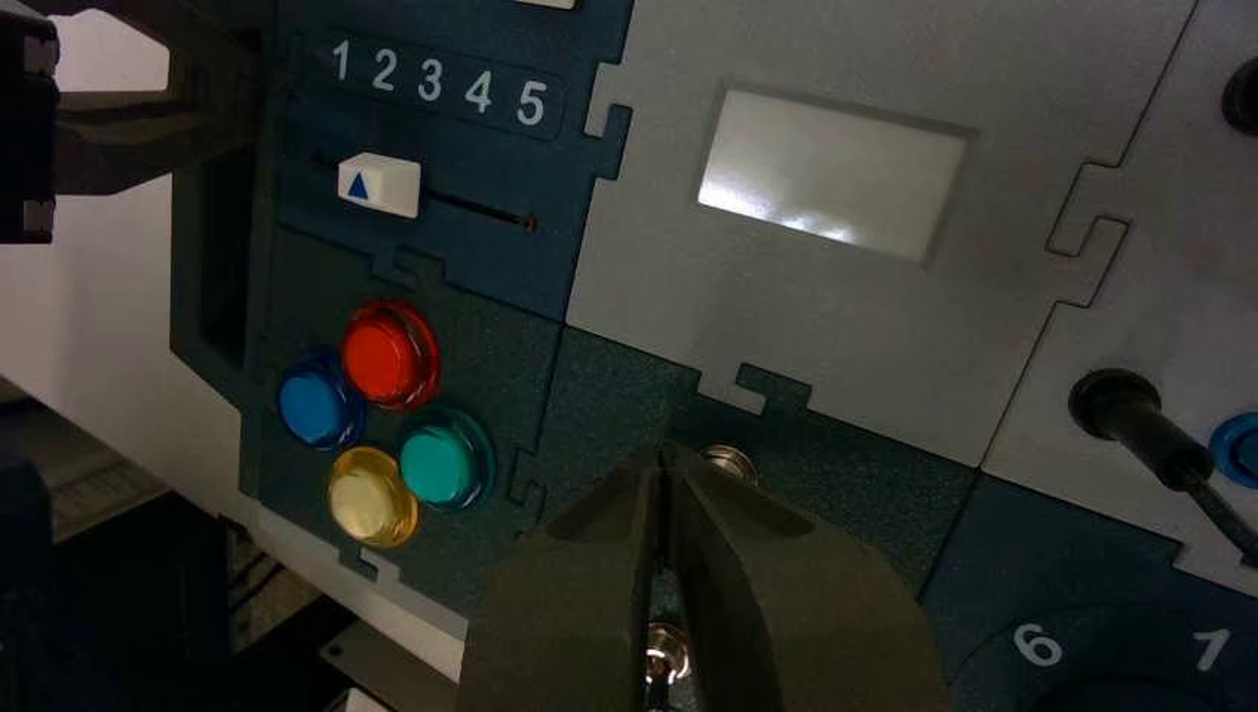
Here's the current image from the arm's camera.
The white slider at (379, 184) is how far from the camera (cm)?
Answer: The white slider at (379, 184) sits about 15.6 cm away.
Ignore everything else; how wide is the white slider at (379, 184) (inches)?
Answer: Approximately 0.8 in.
